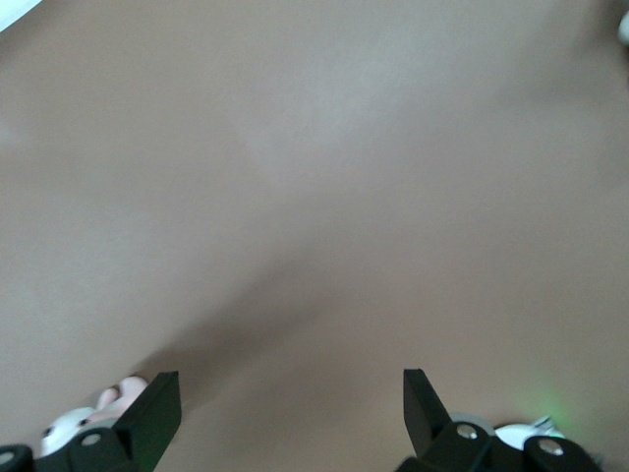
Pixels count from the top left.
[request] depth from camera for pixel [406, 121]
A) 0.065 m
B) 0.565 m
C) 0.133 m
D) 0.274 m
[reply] B
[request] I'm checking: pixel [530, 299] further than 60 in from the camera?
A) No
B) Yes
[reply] A
